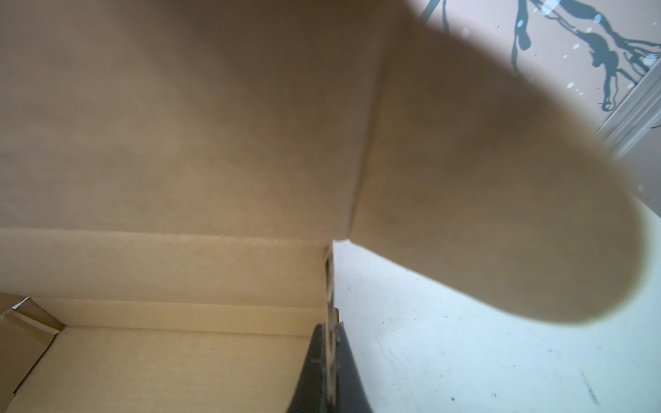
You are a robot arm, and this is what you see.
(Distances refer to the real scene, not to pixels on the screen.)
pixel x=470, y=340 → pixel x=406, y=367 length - 70 mm
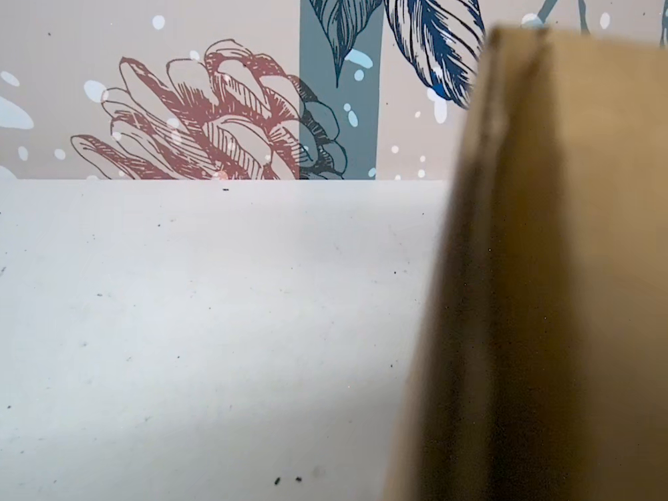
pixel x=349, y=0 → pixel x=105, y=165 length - 285 mm
